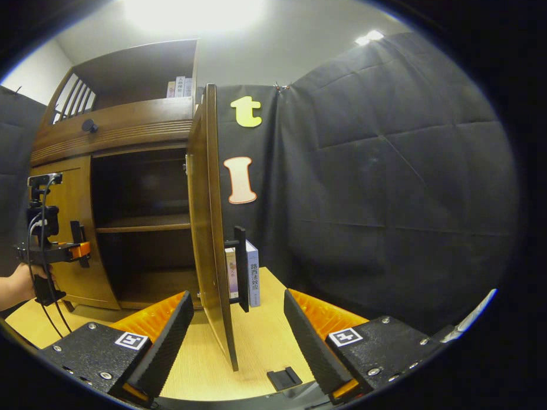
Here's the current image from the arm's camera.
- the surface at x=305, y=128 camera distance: 916 mm
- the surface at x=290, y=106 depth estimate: 1039 mm
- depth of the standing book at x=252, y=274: 573 mm
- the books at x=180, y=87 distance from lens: 567 mm
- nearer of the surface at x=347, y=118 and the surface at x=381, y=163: The surface at x=381, y=163
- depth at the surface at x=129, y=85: 532 mm
